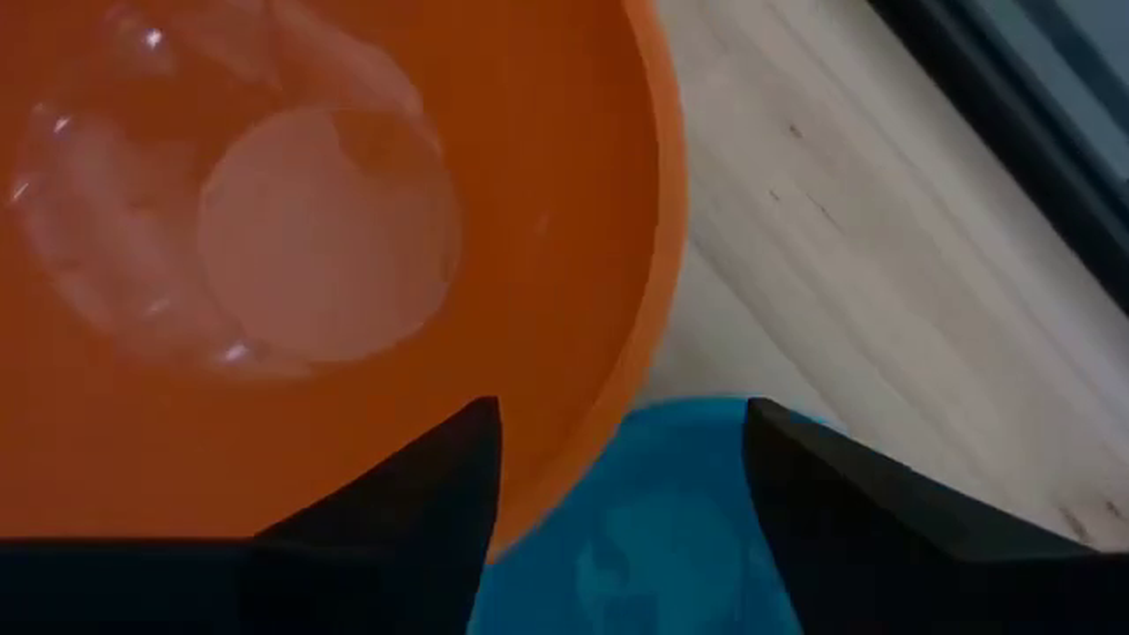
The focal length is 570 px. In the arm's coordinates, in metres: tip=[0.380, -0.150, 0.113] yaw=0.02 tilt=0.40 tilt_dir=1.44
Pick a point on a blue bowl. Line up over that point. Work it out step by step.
Blue bowl: pixel (671, 514)
Where the gripper would land: (603, 399)
Gap right in the image ≈ 0.039 m
Gap up in the image ≈ -0.056 m
Image right, in the arm's axes = (cos(yaw), sin(yaw)) = (cos(0.02), sin(0.02)) = (1.000, 0.020)
Image up, in the arm's axes = (-sin(yaw), cos(yaw)) = (-0.020, 1.000)
Move = gap right × image right + gap up × image up = 0.039 × (1.000, 0.020) + (-0.056) × (-0.020, 1.000) = (0.040, -0.055) m
New position = tip + move = (0.380, -0.150) + (0.040, -0.055) = (0.420, -0.205) m
Length of the move = √(0.040² + (-0.055)²) = 0.068 m
Lined up already (within 0.02 m)? 0.068 ≥ 0.02, so no
